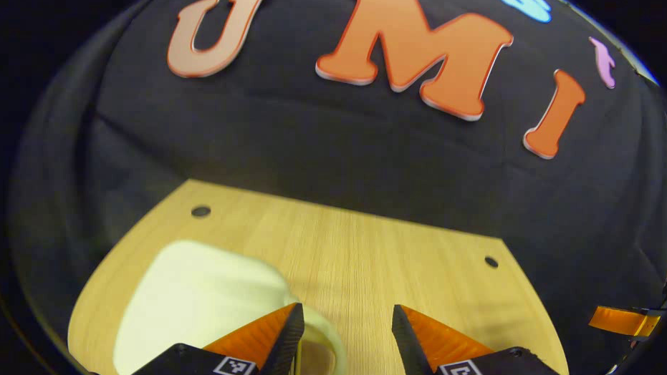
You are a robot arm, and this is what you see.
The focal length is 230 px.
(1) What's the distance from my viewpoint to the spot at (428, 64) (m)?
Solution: Close to 0.359 m.
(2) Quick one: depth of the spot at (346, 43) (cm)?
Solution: Its depth is about 38.6 cm.
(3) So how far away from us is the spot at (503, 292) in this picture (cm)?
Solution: Close to 36.9 cm.
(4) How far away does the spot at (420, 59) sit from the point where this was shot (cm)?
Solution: 35.7 cm, roughly.
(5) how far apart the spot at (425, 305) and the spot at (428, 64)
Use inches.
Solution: Estimated: 21.3 in.
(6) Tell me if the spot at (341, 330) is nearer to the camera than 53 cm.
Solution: yes
